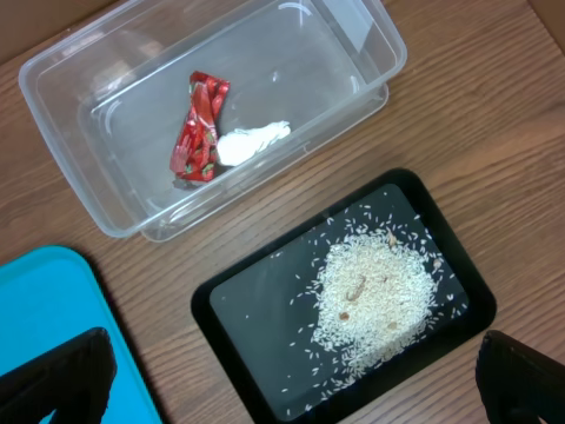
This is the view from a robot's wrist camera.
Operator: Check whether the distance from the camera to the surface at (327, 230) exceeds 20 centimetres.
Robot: Yes.
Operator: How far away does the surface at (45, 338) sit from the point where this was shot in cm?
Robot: 42.9 centimetres.
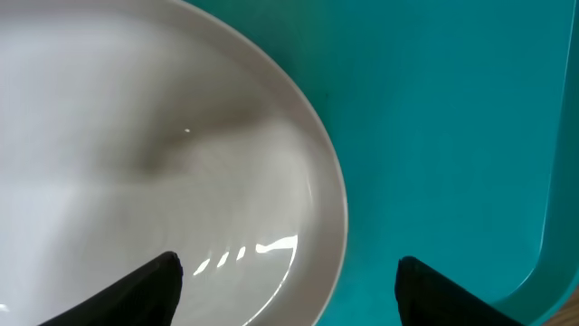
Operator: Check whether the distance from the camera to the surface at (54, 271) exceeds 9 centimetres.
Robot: Yes.
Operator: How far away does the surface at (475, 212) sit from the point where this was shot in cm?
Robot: 16.4 centimetres.
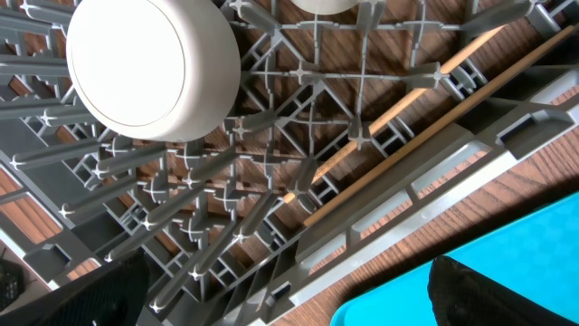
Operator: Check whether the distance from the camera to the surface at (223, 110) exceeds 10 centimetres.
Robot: Yes.
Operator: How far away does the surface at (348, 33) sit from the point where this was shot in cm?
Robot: 23.8 centimetres.
